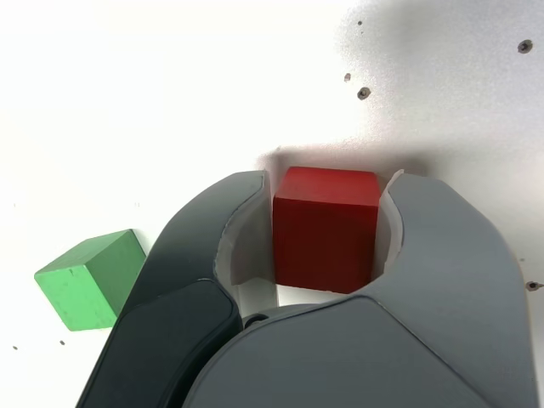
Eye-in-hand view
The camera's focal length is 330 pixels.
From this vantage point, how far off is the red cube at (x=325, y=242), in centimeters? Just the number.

12.0

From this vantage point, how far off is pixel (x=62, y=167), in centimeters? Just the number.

19.3

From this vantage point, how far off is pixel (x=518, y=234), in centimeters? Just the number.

14.6

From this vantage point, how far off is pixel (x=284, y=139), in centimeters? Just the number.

15.5

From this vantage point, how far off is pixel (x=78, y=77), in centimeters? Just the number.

16.7

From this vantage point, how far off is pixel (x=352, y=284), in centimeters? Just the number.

12.3

